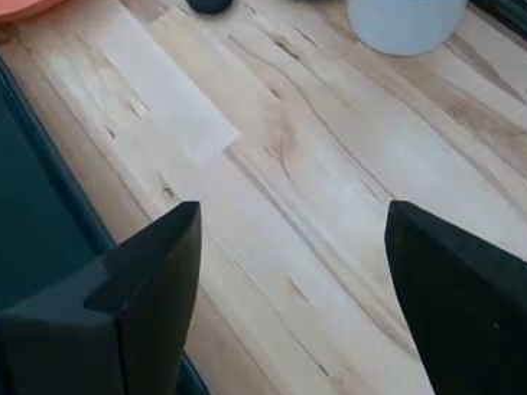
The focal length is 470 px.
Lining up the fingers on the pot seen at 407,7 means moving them 4 inches to the right and 1 inch up.
